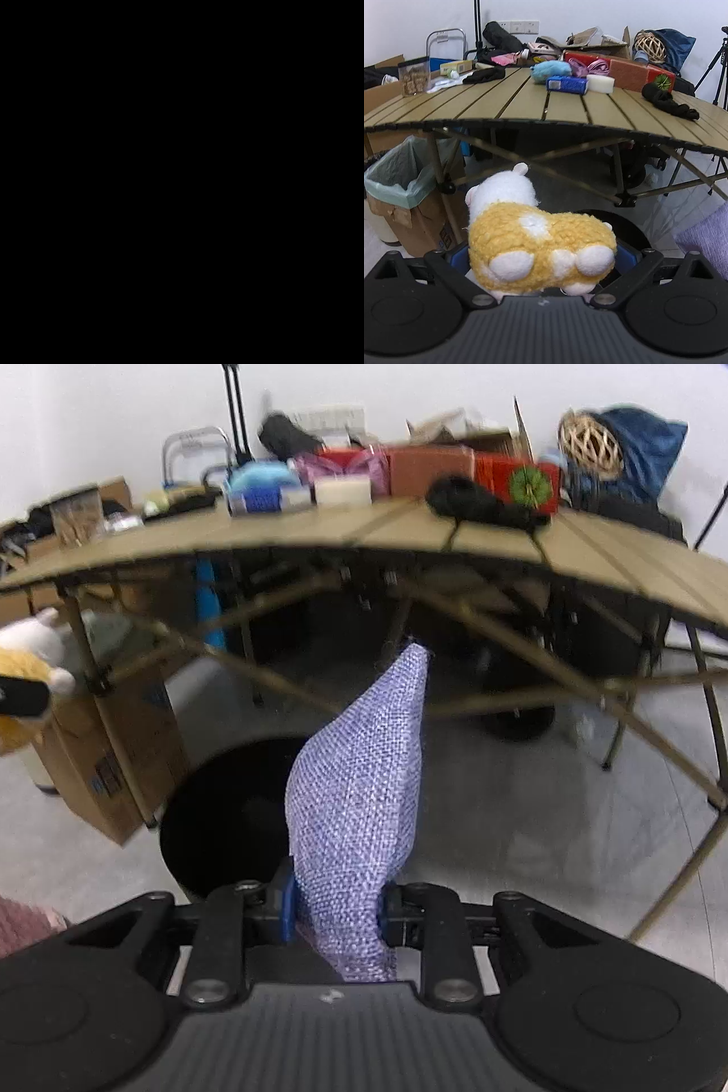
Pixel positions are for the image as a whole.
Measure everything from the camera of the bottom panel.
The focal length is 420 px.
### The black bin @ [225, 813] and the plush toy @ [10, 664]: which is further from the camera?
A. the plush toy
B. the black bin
B. the black bin

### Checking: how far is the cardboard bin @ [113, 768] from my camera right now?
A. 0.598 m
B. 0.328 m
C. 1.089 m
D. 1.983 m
A. 0.598 m

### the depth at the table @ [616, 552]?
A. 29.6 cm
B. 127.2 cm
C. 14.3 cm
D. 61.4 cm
A. 29.6 cm

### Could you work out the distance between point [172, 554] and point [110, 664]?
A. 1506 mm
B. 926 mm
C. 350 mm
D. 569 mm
C. 350 mm

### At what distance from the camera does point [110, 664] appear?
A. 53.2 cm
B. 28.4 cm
A. 53.2 cm

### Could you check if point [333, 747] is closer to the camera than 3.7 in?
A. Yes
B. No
B. No

